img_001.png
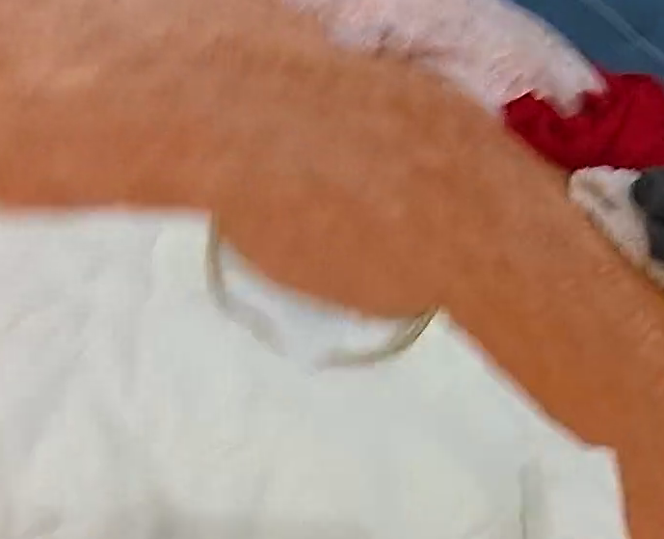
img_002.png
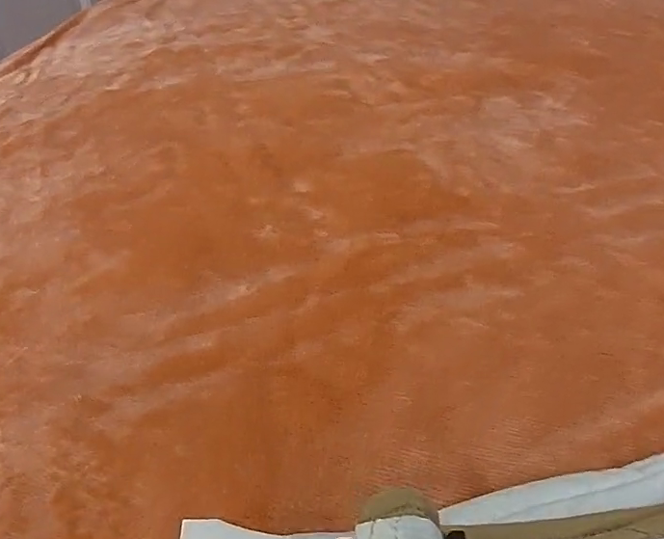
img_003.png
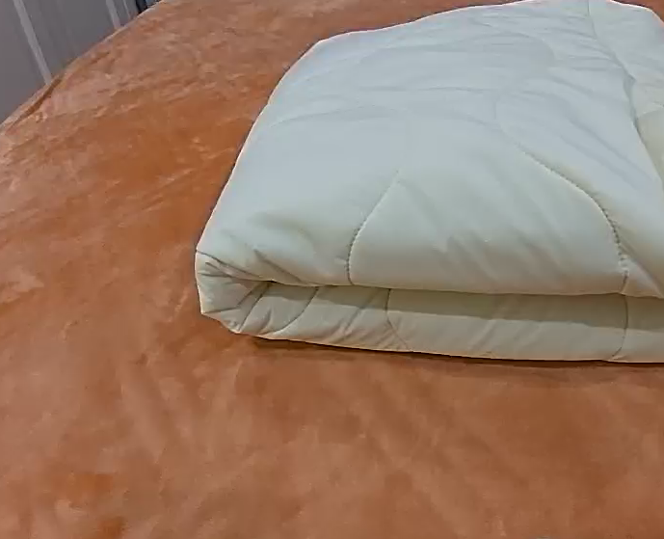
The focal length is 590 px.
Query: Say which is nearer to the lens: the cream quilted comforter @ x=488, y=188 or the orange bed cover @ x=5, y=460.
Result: cream quilted comforter
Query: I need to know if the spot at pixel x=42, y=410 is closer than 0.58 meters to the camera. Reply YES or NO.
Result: YES
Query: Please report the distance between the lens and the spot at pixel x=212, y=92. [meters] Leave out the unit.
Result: 0.563
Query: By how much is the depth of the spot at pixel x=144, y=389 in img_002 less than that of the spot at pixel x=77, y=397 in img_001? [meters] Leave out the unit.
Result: 0.122
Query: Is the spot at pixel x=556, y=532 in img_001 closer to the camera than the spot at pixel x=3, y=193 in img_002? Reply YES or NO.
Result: NO
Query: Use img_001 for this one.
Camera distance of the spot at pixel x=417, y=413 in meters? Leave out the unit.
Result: 0.376
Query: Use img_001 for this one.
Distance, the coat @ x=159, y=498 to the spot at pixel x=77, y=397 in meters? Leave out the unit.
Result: 0.067
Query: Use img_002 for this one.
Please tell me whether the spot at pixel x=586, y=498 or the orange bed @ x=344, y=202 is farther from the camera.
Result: orange bed @ x=344, y=202
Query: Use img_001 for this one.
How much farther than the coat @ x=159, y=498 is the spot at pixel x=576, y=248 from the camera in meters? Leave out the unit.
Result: 0.578
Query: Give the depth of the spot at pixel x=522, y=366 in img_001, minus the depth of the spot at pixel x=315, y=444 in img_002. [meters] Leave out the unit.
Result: 0.383
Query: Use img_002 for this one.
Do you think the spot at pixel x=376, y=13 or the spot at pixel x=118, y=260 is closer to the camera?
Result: spot at pixel x=118, y=260
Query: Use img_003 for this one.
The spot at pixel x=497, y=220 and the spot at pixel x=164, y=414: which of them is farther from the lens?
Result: spot at pixel x=164, y=414
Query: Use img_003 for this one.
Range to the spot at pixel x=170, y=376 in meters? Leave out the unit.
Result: 0.291
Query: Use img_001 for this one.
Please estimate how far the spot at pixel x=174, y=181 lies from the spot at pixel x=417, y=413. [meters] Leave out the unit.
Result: 0.281
